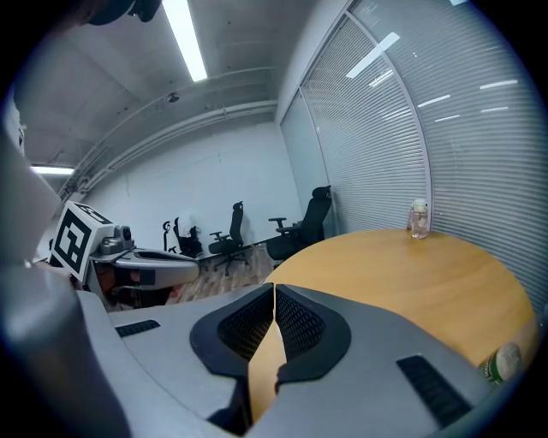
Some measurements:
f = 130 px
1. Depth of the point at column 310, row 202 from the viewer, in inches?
67.5 in from the camera.
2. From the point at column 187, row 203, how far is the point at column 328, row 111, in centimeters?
That's roughly 284.9 cm.
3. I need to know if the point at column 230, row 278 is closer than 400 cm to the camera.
Yes
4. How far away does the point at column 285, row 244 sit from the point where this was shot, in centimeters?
The point at column 285, row 244 sits about 148.6 cm away.
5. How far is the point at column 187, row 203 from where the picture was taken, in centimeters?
It's roughly 239.0 cm from the lens.
